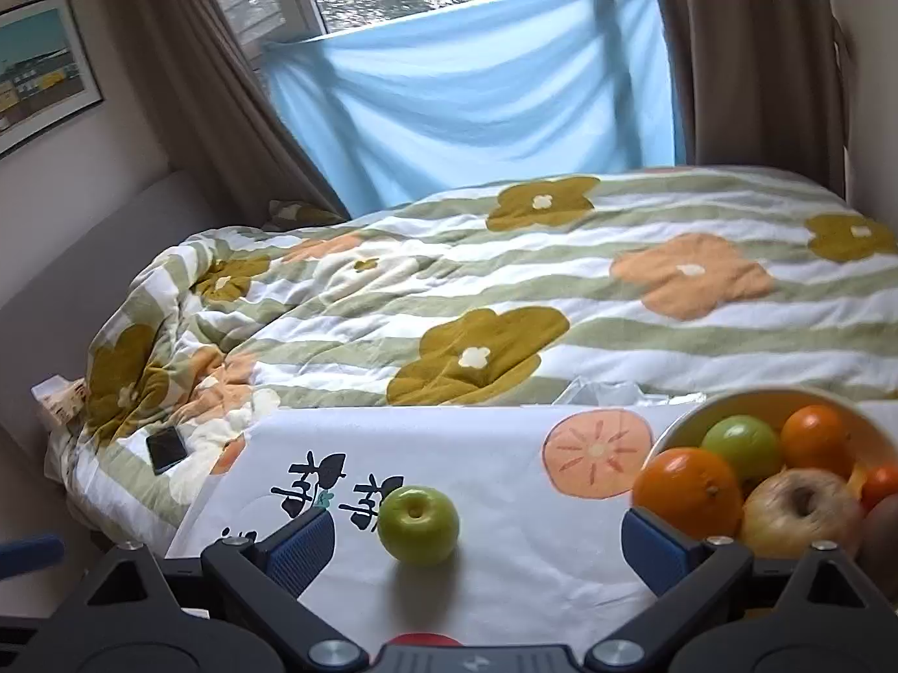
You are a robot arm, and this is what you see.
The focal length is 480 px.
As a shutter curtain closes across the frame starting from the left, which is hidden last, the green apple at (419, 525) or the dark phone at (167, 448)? the green apple
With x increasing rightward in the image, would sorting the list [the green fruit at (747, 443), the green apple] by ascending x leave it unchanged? no
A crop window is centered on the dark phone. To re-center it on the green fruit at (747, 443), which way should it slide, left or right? right
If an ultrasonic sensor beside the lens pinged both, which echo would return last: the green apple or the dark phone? the dark phone
